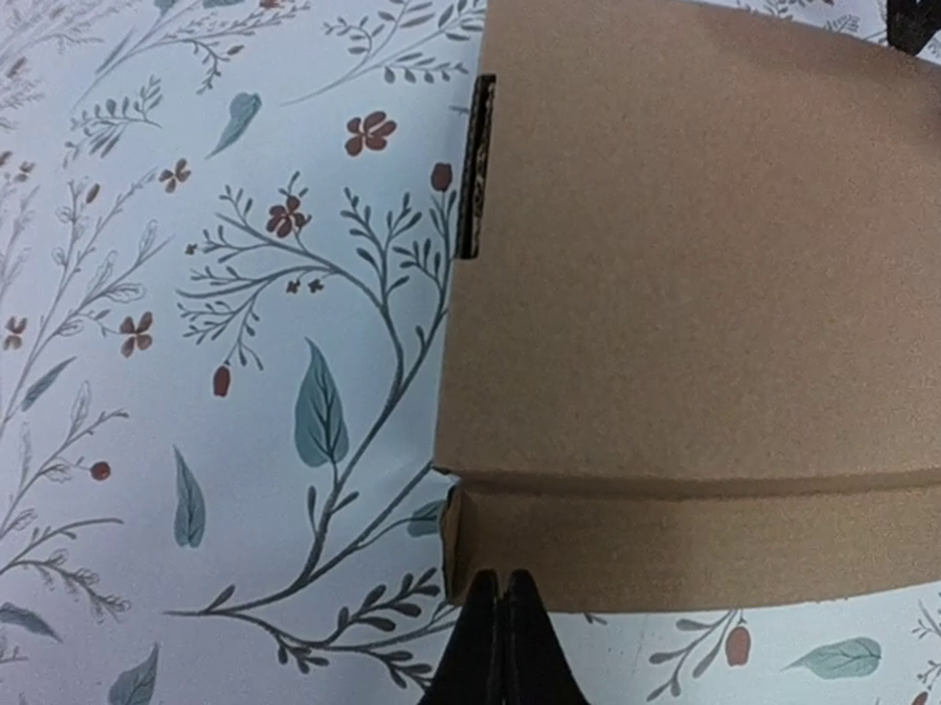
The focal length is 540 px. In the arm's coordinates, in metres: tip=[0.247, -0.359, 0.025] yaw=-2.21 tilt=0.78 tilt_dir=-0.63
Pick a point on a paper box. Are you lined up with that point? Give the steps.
Paper box: at (726, 392)
Going straight down, the gripper lands at: (505, 579)
Error right in the image ≈ 0.041 m
Error up in the image ≈ 0.037 m
Image right, in the arm's axes = (cos(yaw), sin(yaw)) = (cos(-2.21), sin(-2.21)) = (-0.597, -0.803)
Image up, in the arm's axes = (-sin(yaw), cos(yaw)) = (0.803, -0.597)
Move = error right × image right + error up × image up = 0.041 × (-0.597, -0.803) + 0.037 × (0.803, -0.597) = (0.005, -0.055) m
Target = tip + move = (0.247, -0.359) + (0.005, -0.055) = (0.252, -0.414) m
Length of the move = √(0.005² + (-0.055)²) = 0.055 m
Lined up (within 0.02 m)? 0.055 ≥ 0.02, so no
